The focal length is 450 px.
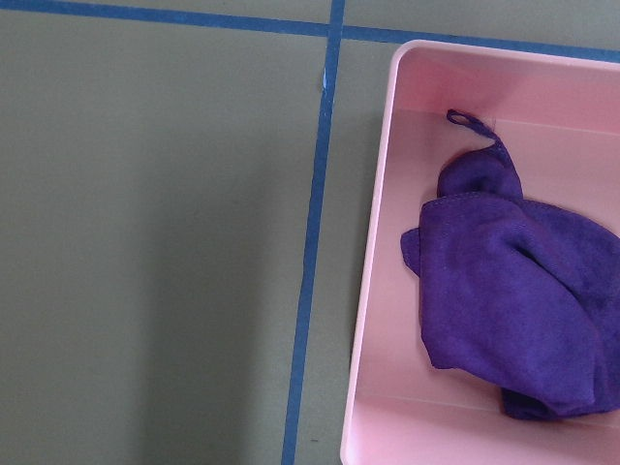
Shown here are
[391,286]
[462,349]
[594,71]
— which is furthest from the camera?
[391,286]

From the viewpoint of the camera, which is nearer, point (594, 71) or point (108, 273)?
point (594, 71)

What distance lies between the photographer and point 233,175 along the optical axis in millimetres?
354

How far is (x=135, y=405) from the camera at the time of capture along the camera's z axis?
36.3 cm

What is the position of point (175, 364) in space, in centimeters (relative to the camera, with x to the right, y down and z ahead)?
(-10.9, 10.8, 36.1)

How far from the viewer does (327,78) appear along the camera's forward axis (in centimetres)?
34.9

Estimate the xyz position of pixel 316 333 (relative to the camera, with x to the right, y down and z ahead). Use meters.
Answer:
(0.004, 0.082, 0.356)

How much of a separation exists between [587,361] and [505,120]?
187mm

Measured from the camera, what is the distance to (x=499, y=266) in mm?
313

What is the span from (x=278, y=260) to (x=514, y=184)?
18.8 cm

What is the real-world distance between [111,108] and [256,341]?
21.8 centimetres

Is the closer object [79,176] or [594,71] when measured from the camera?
[594,71]

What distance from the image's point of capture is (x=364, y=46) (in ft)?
1.14

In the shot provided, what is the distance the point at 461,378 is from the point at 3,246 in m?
0.38

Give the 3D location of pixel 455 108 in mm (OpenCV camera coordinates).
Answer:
(109, -92, 338)

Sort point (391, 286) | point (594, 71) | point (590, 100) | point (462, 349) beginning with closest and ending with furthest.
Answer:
point (594, 71) < point (590, 100) < point (462, 349) < point (391, 286)

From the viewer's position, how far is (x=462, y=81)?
287 mm

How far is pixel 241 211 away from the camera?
355mm

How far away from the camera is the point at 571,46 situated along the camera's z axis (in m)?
0.34

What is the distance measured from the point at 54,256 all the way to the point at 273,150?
0.20 metres

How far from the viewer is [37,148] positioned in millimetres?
360

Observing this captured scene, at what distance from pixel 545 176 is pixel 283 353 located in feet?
0.81

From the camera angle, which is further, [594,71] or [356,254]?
[356,254]
